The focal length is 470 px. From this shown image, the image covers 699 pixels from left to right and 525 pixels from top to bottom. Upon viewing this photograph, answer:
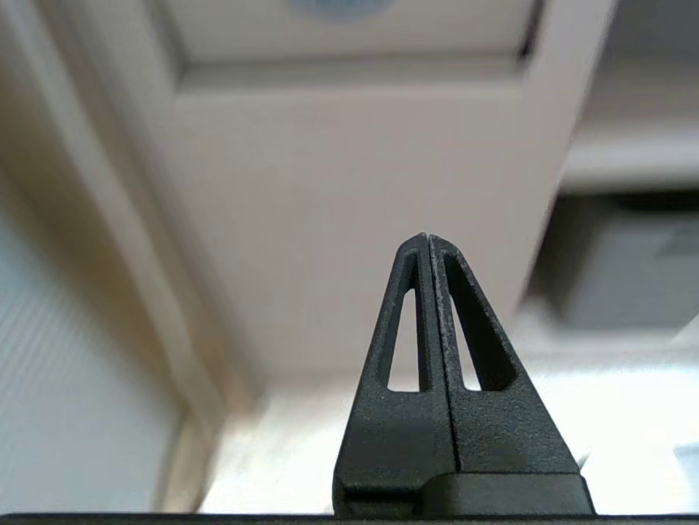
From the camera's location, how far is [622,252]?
626mm

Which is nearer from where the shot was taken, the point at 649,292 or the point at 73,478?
the point at 73,478

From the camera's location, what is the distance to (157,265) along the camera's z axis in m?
0.508

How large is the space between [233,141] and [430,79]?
19.0 centimetres

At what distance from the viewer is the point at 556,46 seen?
0.378 m

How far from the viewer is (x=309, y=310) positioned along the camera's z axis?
67.5 cm

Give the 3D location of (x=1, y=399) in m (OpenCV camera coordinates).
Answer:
(-0.272, 0.107, 0.394)

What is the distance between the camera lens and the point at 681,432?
71.9cm

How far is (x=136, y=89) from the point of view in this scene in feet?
1.370

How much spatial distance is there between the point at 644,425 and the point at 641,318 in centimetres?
17.3

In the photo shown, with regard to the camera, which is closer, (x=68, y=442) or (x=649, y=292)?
(x=68, y=442)

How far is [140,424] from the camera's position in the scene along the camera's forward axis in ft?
1.955

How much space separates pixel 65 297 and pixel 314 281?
27.1 centimetres

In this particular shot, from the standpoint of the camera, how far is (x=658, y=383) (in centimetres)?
77.5

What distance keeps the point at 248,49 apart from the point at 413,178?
0.193 m

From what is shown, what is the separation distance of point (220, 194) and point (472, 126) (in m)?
0.263

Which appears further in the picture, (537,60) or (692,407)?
(692,407)

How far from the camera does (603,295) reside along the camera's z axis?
707mm

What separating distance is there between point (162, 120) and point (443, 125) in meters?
0.253

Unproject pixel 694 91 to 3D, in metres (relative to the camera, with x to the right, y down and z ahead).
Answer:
(0.429, -0.213, 0.559)

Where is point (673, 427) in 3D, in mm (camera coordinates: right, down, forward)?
(524, 267, 725)
